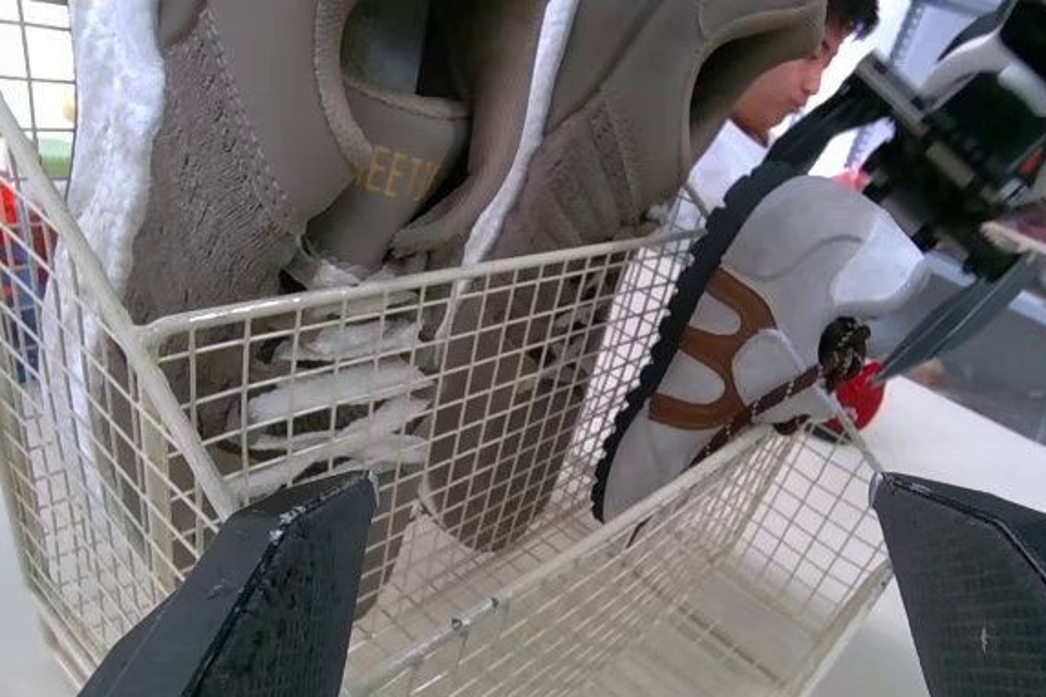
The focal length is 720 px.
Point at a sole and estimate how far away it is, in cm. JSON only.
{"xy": [747, 193], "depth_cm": 23.7}
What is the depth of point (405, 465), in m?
0.242
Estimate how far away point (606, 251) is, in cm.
25.2
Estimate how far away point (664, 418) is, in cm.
26.8
